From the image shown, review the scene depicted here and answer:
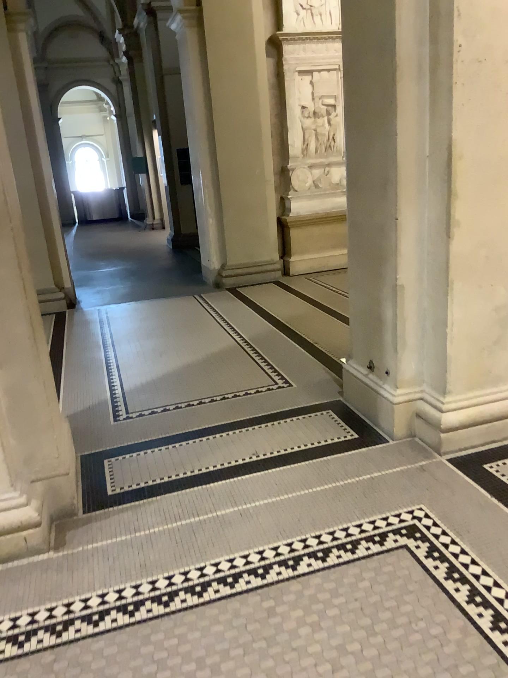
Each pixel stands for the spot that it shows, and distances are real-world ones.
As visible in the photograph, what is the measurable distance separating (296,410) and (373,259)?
110 centimetres

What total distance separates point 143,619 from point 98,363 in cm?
287

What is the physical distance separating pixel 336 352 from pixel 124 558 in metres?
2.64

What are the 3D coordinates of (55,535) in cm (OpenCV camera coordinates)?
(-87, 90, 248)

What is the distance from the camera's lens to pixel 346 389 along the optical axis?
3506 millimetres

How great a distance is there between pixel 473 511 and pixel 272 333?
2.76 meters

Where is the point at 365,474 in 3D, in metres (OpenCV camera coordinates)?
(0.55, 0.69, 2.74)

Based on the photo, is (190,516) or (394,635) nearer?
(394,635)

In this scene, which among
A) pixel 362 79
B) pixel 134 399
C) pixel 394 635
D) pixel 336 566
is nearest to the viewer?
pixel 394 635

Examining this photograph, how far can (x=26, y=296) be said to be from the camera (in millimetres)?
2383

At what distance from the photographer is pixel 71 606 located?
2.05 metres

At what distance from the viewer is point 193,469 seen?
9.61ft

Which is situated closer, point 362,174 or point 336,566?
point 336,566

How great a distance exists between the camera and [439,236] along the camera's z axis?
276cm

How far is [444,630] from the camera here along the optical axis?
183 centimetres

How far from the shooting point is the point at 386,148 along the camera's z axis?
2.67m

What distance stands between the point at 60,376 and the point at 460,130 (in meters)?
3.30

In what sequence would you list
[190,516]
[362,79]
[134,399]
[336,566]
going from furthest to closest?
[134,399], [362,79], [190,516], [336,566]

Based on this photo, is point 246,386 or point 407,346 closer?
point 407,346

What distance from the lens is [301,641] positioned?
1.83 m

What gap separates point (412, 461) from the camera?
9.20 feet

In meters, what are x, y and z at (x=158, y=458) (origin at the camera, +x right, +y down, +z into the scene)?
(-0.51, 0.69, 3.06)

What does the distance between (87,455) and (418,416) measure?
1.83 metres
